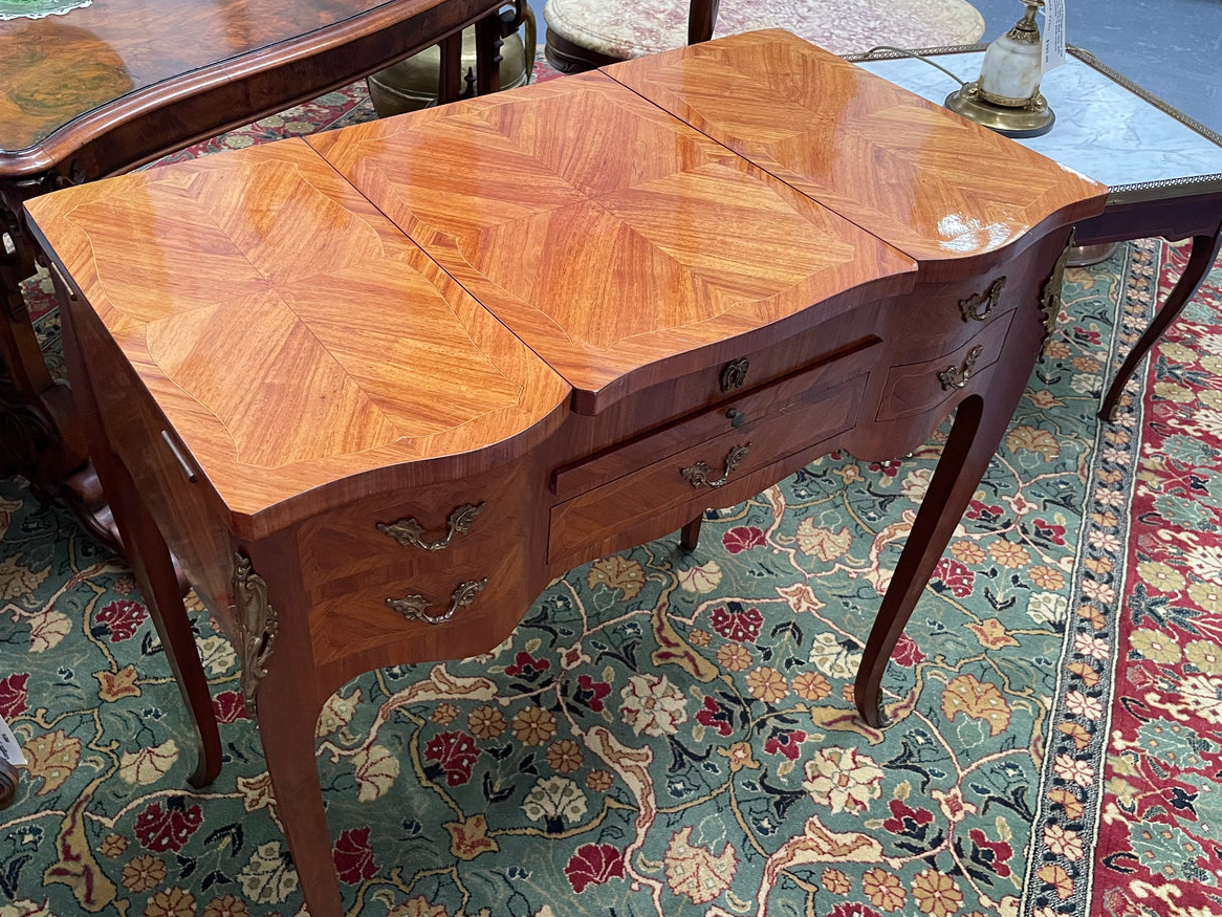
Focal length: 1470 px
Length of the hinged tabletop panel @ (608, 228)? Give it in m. The estimated length of the hinged tabletop panel @ (608, 228) is 0.53 m.
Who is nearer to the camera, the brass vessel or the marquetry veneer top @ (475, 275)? Between the marquetry veneer top @ (475, 275) and the brass vessel, the nearer to the camera turns out to be the marquetry veneer top.
